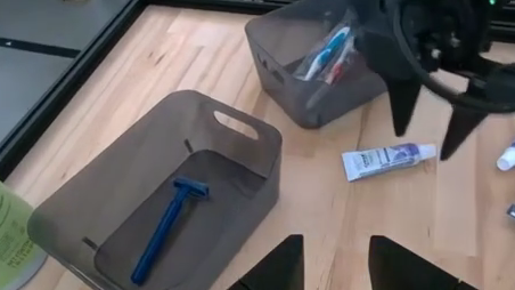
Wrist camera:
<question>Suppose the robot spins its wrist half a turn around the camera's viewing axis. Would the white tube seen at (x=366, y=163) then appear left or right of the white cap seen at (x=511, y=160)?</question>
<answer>right</answer>
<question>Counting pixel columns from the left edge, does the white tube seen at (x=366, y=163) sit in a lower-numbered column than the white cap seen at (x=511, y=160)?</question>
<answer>yes</answer>
